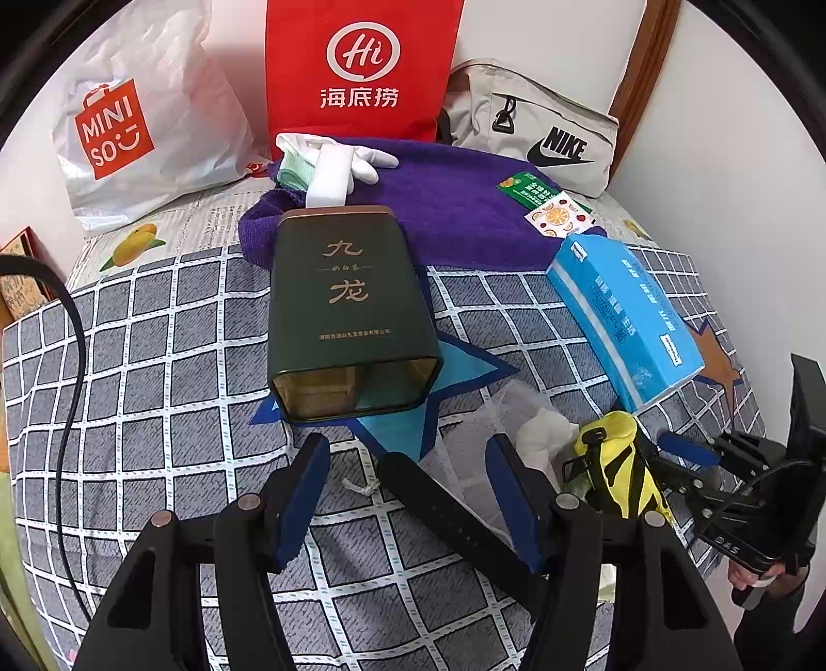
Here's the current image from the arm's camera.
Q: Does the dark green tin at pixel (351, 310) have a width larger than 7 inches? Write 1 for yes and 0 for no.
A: 0
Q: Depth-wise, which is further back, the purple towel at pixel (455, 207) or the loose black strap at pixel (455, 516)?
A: the purple towel
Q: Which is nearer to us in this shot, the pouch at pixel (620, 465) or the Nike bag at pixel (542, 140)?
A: the pouch
